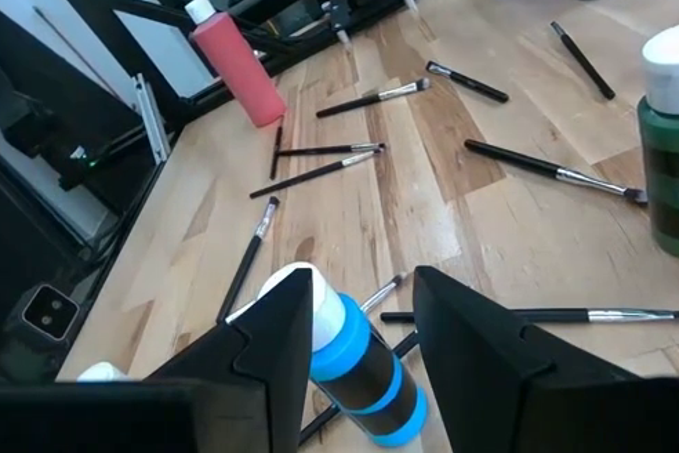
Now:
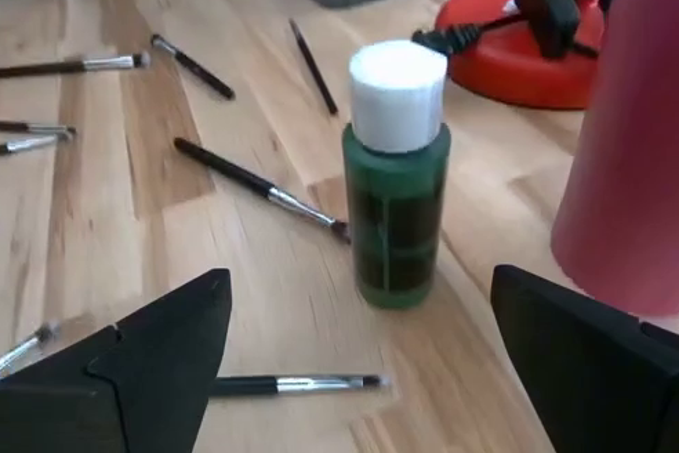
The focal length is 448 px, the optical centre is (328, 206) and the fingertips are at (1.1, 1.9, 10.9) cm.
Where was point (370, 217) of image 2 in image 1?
[668, 173]
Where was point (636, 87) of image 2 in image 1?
out of view
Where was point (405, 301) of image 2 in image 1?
out of view
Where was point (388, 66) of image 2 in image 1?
out of view
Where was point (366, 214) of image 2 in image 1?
[663, 171]
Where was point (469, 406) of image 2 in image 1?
out of view
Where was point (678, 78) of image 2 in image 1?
out of view
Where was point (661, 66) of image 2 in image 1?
out of view
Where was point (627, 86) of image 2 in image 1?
out of view
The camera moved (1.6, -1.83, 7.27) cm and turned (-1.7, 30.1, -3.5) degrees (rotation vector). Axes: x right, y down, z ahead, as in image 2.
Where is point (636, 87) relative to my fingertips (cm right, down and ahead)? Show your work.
Match in image 1: out of view, so can't triangulate
Estimated depth ≈ 12.2 cm
Right of the camera = (x - centre x) * depth / focal length = (636 - 328) * 12.2 / 448 = 8.4 cm
Down from the camera = (y - centre y) * depth / focal length = (87 - 206) * 12.2 / 448 = -3.2 cm
Offset = (right, down, depth) - fingertips = (8.4, -3.2, 12.2) - (1.1, 1.9, 10.9) = (7.3, -5.1, 1.3) cm
Between the fingers? no
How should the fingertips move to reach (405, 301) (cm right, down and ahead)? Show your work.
Match in image 1: out of view, so can't triangulate
Estimated depth ≈ 17.6 cm
Right of the camera = (x - centre x) * depth / focal length = (405 - 328) * 17.6 / 448 = 3.0 cm
Down from the camera = (y - centre y) * depth / focal length = (301 - 206) * 17.6 / 448 = 3.7 cm
Offset = (right, down, depth) - fingertips = (3.0, 3.7, 17.6) - (1.1, 1.9, 10.9) = (1.9, 1.8, 6.7) cm
Between the fingers? no
